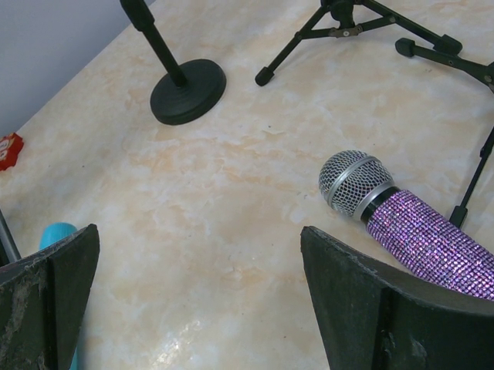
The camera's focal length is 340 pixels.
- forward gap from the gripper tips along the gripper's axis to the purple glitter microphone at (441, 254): 1.8cm.
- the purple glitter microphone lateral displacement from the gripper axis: Right by 14.6cm.
